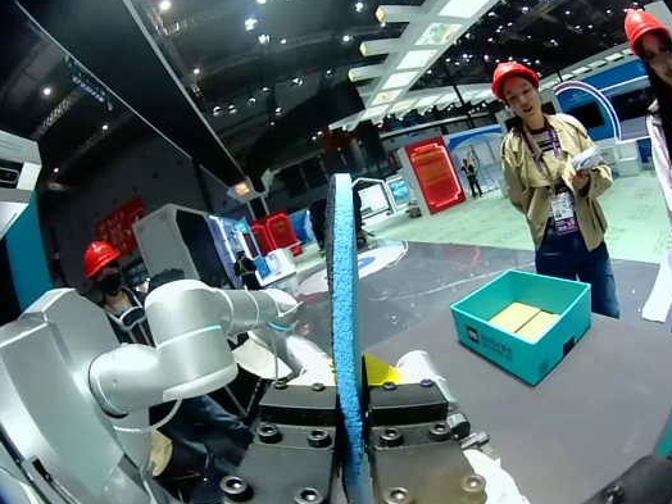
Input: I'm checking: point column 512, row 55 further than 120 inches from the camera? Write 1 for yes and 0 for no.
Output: 1
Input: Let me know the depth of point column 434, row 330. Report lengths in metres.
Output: 0.991
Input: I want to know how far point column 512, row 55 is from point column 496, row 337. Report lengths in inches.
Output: 393.7
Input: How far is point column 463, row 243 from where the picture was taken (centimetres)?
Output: 454.0
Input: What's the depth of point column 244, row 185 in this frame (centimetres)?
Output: 819.9
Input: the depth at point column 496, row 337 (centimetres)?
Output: 59.7
